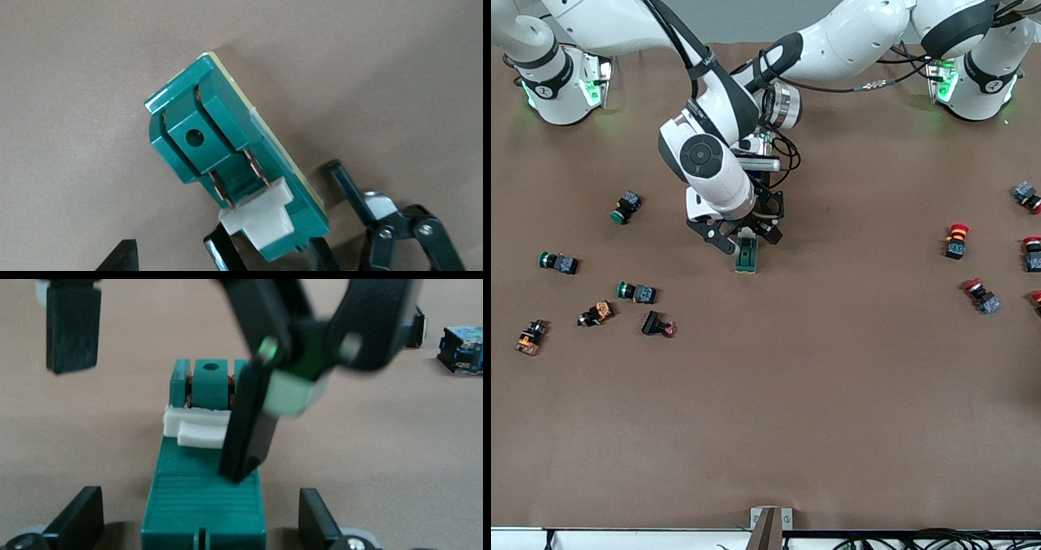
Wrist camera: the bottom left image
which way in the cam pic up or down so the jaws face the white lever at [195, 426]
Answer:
up
